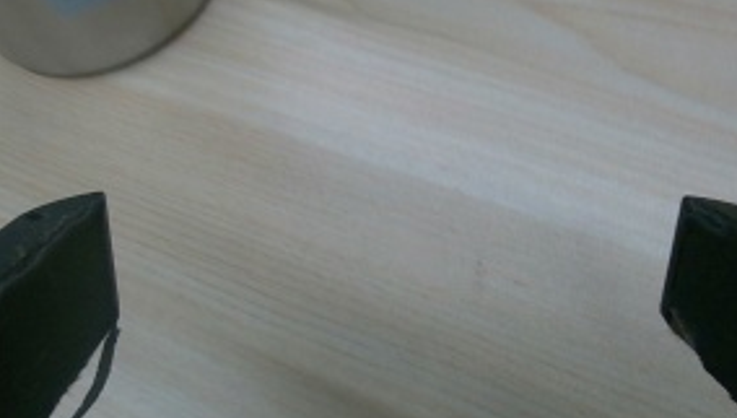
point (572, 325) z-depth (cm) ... 13.6
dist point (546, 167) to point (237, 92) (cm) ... 9.3
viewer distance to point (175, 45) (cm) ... 17.9
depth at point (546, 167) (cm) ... 15.3
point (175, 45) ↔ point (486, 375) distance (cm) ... 13.7
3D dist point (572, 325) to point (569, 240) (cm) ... 2.1
